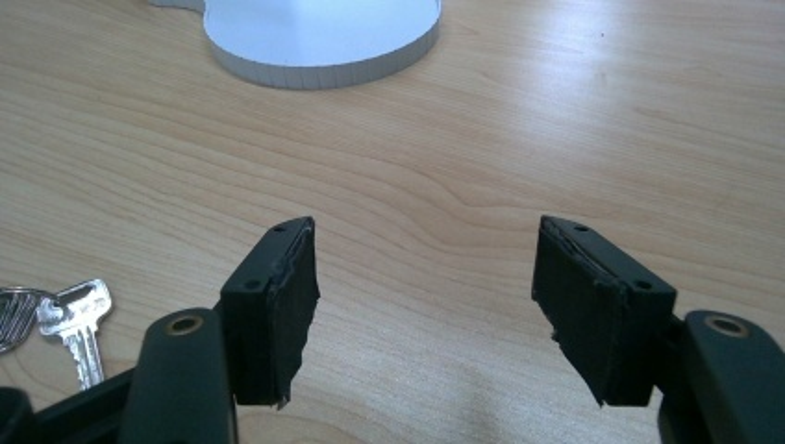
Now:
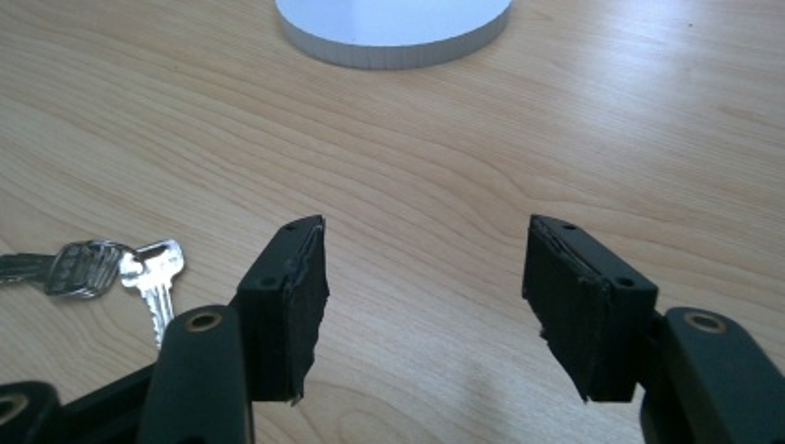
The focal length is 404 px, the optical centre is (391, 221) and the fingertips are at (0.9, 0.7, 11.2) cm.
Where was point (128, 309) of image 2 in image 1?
[48, 360]
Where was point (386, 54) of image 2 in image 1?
[319, 74]
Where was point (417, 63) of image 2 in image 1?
[351, 81]
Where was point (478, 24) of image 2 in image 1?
[407, 41]
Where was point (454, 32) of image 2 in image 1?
[386, 49]
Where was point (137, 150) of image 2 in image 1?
[57, 187]
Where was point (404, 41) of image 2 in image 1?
[337, 60]
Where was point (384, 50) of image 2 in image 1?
[317, 70]
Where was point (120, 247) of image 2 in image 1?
[37, 293]
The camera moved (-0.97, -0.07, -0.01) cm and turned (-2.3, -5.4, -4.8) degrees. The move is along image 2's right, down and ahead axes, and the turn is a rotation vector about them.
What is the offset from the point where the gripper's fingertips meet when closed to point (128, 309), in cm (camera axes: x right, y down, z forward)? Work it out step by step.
In image 1: (48, 360)
Lens distortion: small
Corrected for the turn = (48, 360) rotated by (2.3, 5.4, 4.8) degrees = (103, 308)
Shift in x = 103 - 128 = -25 px
Pixels from centre = 103 - 391 = -288 px
Depth = (focal length * move right - pixels from centre * move ahead) / shift = (404 * (-0.97) - (-288) * (-0.01)) / (-25) = (-391.88 - 2.88) / (-25) = -394.76 / (-25) = 15.8 cm
Right of the camera = (x - centre x) * depth / focal length = (128 - 391) * 15.8 / 404 = -10.3 cm
Down from the camera = (y - centre y) * depth / focal length = (309 - 221) * 15.8 / 404 = 3.4 cm
From the fingertips = (right, down, depth) - fingertips = (-10.3, 3.4, 15.8) - (0.9, 0.7, 11.2) = (-11.2, 2.7, 4.6) cm
Between the fingers? no
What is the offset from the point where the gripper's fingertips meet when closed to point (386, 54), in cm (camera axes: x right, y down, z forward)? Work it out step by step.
In image 1: (319, 74)
Lens distortion: small
Corrected for the turn = (319, 74) rotated by (2.3, 5.4, 4.8) degrees = (370, 53)
Shift in x = 370 - 386 = -16 px
Pixels from centre = 370 - 391 = -21 px
Depth = (focal length * move right - pixels from centre * move ahead) / shift = (404 * (-0.97) - (-21) * (-0.01)) / (-16) = (-391.88 - 0.21) / (-16) = -392.09 / (-16) = 24.5 cm
Right of the camera = (x - centre x) * depth / focal length = (386 - 391) * 24.5 / 404 = -0.3 cm
Down from the camera = (y - centre y) * depth / focal length = (54 - 221) * 24.5 / 404 = -10.1 cm
From the fingertips = (right, down, depth) - fingertips = (-0.3, -10.1, 24.5) - (0.9, 0.7, 11.2) = (-1.2, -10.8, 13.3) cm
Between the fingers? no
